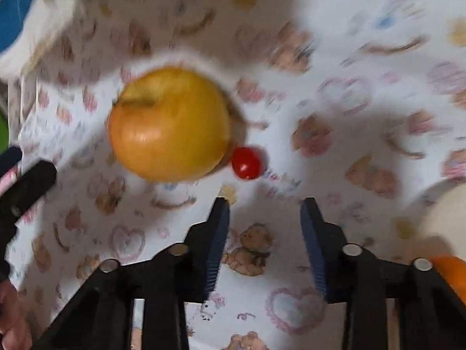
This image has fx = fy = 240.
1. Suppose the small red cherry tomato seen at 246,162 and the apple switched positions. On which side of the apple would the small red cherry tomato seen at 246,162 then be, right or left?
left
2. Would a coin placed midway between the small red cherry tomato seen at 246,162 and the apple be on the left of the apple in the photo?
no
